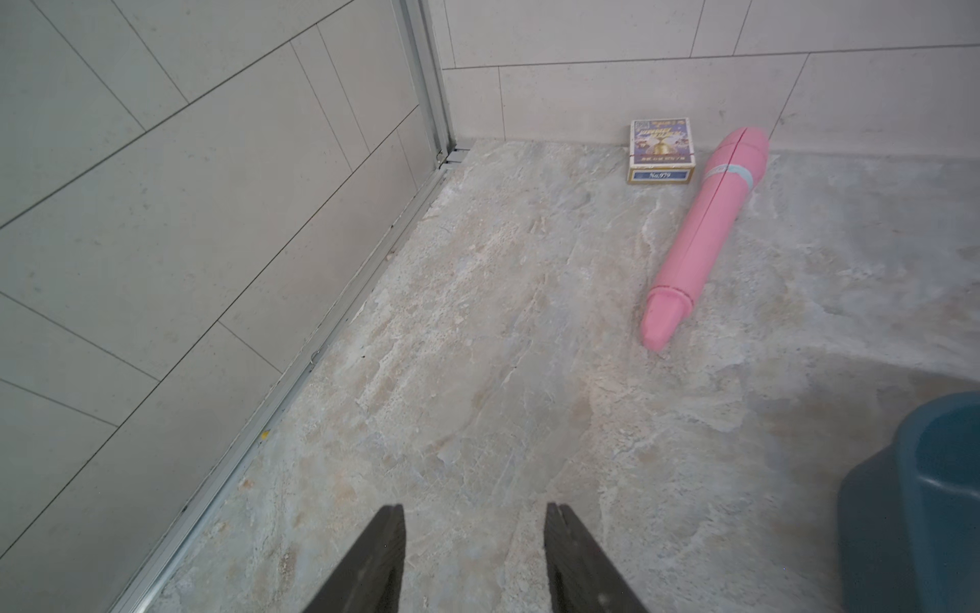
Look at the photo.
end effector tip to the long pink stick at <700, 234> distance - 25.8 cm
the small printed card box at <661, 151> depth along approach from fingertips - 31.3 cm
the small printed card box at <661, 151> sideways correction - right by 18.1 cm
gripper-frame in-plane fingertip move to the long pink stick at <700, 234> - right by 16.7 cm and up by 2.0 cm
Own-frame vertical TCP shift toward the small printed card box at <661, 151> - up
